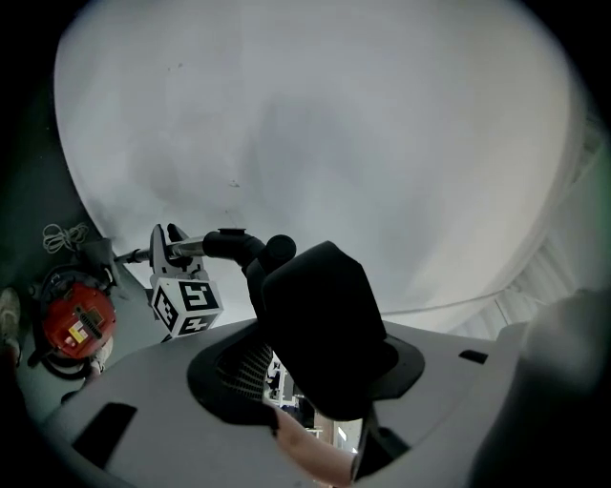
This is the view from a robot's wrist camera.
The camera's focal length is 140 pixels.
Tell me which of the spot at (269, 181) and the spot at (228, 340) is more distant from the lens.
spot at (269, 181)
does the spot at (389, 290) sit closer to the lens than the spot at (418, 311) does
yes
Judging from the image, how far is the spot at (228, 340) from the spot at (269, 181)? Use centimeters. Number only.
21.9
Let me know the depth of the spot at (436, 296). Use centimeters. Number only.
39.5
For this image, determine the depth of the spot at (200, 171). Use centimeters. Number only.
21.1
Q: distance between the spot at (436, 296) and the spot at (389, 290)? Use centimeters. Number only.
24.1
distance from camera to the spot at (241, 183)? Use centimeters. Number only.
22.4
